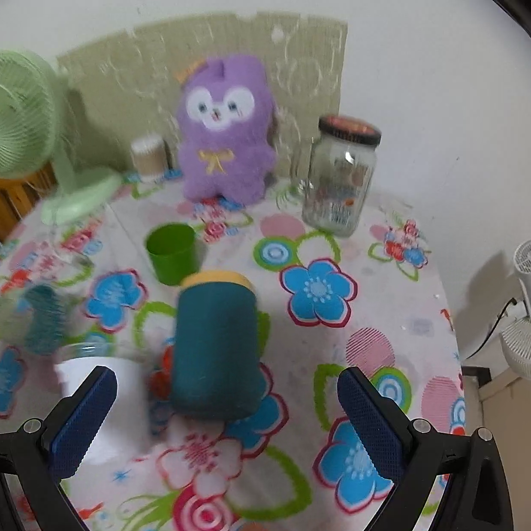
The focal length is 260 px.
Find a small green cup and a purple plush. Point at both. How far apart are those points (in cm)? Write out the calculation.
Small green cup: pixel (170, 245), depth ≈ 28.3 cm
Purple plush: pixel (225, 109), depth ≈ 27.4 cm
Offset in the image plane ≈ 18.8 cm
Depth offset = 28.3 − 27.4 = 0.9 cm
Straight-line distance = √(offset in the image plane² + depth offset²) = √(18.8² + 0.9²) = 18.8 cm
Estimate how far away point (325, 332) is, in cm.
23.3
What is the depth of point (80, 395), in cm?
8.1
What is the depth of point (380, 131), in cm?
29.9
